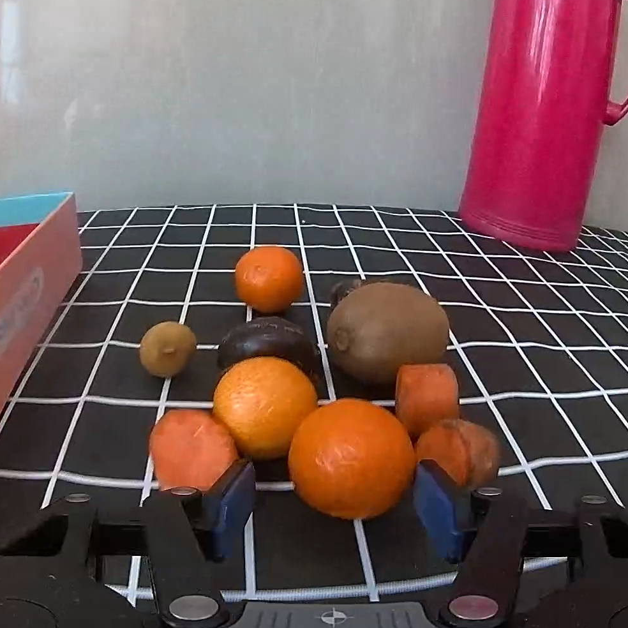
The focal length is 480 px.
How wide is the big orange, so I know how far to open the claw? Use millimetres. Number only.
41
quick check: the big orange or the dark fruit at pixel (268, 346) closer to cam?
big orange
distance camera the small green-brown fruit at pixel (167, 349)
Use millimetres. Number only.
209
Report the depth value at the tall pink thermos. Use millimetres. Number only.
350
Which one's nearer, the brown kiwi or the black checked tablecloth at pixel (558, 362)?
brown kiwi
